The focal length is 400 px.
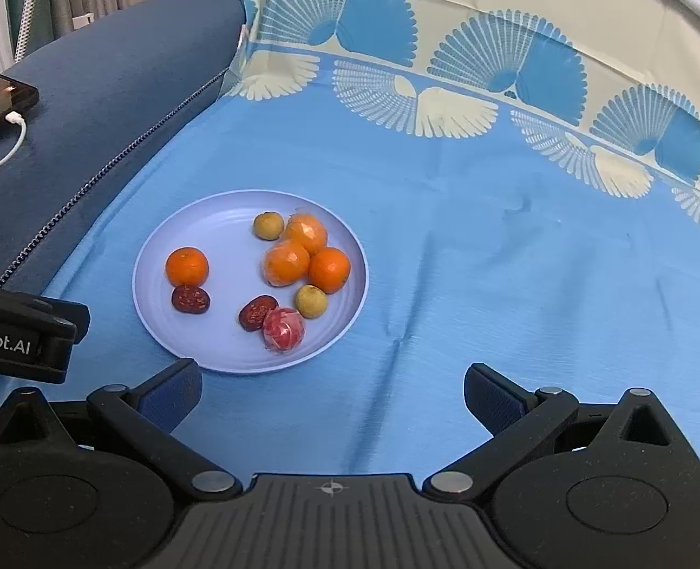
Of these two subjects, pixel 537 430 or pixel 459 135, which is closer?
pixel 537 430

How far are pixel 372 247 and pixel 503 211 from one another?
17.1 cm

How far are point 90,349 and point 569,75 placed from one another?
739mm

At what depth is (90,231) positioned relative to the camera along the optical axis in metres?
0.34

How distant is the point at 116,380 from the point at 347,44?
58.2cm

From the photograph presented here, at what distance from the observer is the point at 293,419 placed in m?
0.27

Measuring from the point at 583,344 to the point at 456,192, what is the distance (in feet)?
0.74

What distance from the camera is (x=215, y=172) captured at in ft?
1.42

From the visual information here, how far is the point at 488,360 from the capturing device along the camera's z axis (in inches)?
12.46

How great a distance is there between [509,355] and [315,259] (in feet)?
0.60

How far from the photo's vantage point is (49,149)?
0.28 m

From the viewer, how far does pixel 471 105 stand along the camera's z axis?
1.904 ft

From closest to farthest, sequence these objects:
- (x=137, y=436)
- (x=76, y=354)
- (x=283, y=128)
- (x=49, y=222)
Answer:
(x=137, y=436) → (x=76, y=354) → (x=49, y=222) → (x=283, y=128)

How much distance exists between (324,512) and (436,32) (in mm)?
664

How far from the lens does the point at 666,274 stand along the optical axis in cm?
40.6

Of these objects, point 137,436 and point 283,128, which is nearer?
point 137,436

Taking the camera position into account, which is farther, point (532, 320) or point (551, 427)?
point (532, 320)

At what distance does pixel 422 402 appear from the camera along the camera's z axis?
0.29 meters

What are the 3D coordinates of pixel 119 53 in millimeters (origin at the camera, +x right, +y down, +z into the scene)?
(-262, -263, 353)

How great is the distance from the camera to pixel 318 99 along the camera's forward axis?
22.41 inches

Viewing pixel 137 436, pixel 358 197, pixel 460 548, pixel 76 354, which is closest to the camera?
pixel 460 548

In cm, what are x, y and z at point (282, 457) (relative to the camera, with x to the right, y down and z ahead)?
(-4.4, 11.7, 25.4)

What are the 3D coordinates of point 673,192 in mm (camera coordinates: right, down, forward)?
(567, -153, 527)
